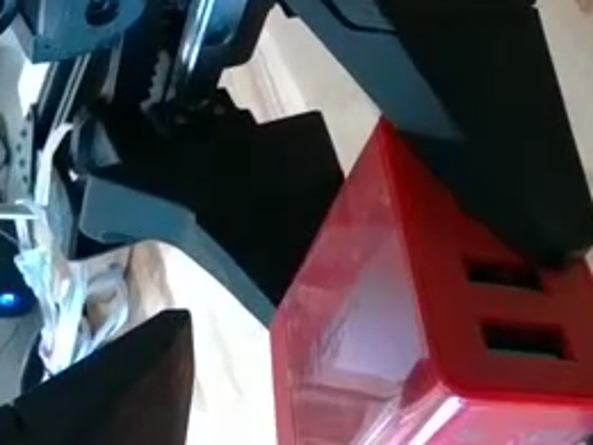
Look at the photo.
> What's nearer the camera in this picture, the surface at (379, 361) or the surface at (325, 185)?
the surface at (379, 361)
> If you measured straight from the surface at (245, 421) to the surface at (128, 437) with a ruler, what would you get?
14.4 in
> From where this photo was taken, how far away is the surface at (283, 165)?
6.9 in
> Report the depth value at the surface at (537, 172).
3.6 in
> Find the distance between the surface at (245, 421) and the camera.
16.7 in
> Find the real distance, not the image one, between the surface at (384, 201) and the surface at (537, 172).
0.8 in
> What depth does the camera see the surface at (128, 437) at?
2.8 in
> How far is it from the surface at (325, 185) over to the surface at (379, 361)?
3.4 in
